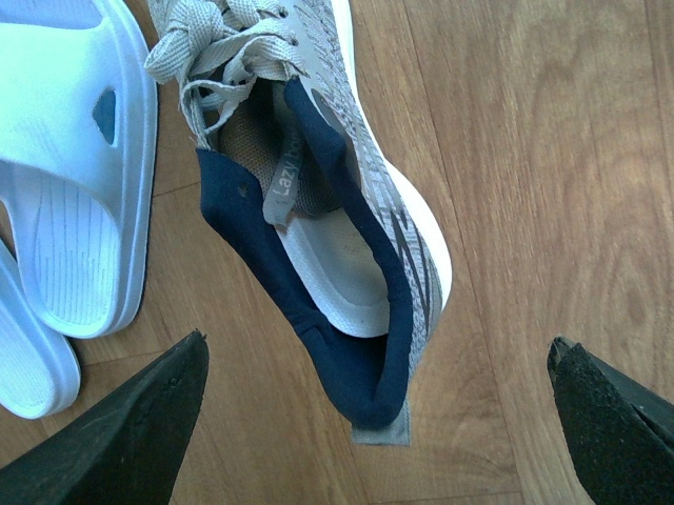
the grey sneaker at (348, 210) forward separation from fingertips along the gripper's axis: 5.9cm
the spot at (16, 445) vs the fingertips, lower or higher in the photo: lower
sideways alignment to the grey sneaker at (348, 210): left by 0.5cm
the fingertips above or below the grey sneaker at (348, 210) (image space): below
